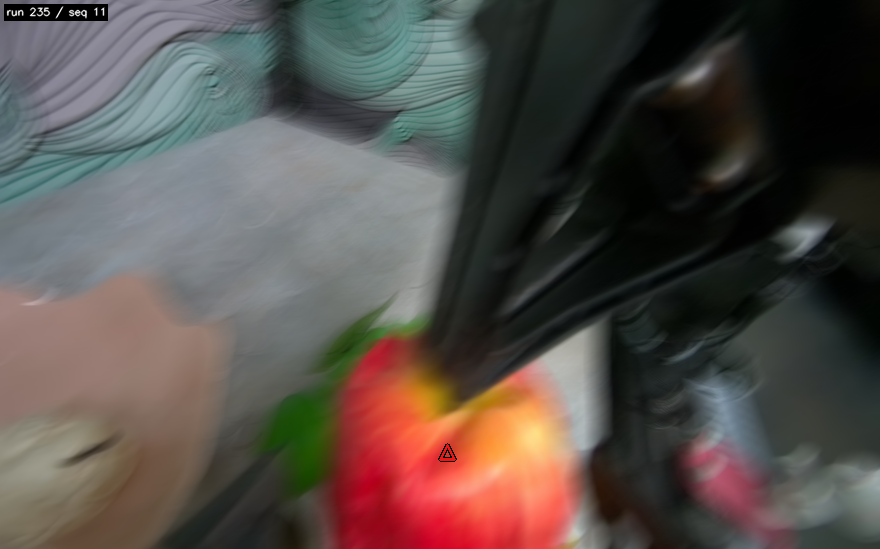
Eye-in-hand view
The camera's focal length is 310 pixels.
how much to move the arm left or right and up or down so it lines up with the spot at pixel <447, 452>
In its own frame, the gripper should go toward the spot at pixel <447, 452> by 3 mm to the right and 30 mm up.
